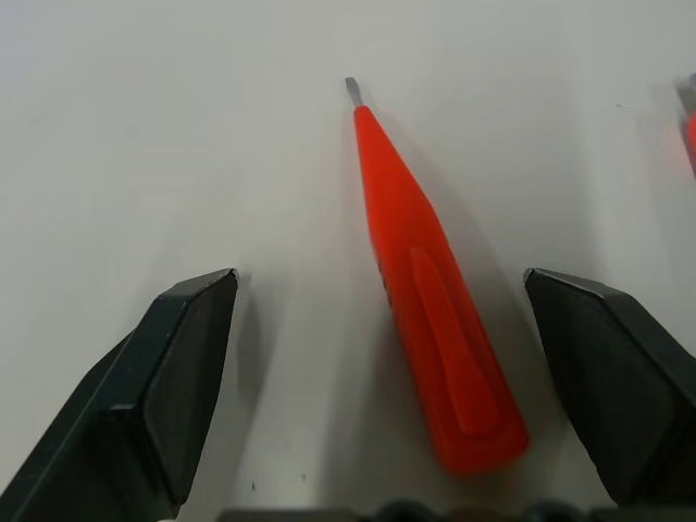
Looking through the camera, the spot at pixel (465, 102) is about 12.4 centimetres away.
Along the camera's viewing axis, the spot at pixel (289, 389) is 9.2 centimetres out.
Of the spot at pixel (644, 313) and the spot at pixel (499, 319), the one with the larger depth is the spot at pixel (499, 319).
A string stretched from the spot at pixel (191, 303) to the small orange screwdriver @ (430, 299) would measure 4.5 centimetres.
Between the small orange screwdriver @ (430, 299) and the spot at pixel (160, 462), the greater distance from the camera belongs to the small orange screwdriver @ (430, 299).
